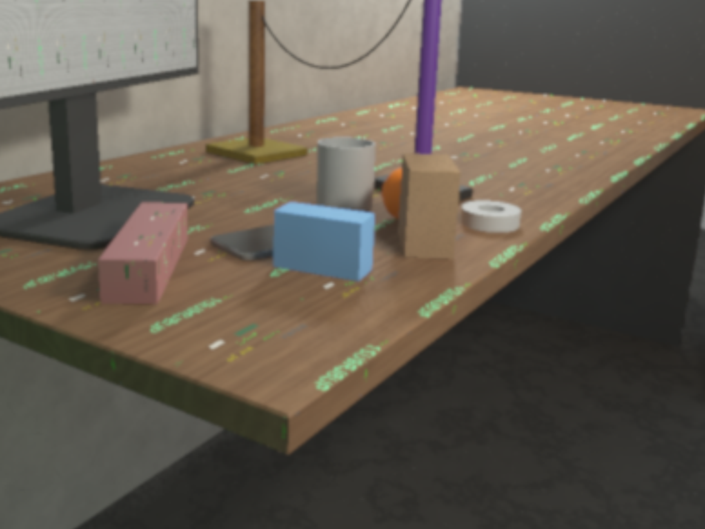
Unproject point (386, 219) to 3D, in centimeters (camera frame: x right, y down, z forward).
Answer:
(4.0, -5.5, 95.0)

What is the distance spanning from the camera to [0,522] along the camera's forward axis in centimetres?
121.9

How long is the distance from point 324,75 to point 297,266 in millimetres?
1063

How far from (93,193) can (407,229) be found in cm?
38.2

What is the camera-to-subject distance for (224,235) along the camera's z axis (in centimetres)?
83.6

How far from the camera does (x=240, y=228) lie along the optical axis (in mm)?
892

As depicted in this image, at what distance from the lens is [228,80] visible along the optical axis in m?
1.461

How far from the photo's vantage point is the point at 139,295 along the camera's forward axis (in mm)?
666

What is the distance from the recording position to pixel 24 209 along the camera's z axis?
0.893 metres

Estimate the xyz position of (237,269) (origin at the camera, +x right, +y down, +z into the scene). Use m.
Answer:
(-0.112, 0.005, 0.761)

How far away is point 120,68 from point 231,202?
21.2cm

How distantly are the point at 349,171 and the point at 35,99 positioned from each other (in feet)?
1.201

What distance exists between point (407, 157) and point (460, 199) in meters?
0.213

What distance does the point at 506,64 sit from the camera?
2.223 meters

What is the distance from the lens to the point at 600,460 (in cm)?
164.5

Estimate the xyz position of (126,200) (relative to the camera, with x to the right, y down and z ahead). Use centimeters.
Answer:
(-27.7, -7.8, 94.7)

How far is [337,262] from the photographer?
0.746 meters
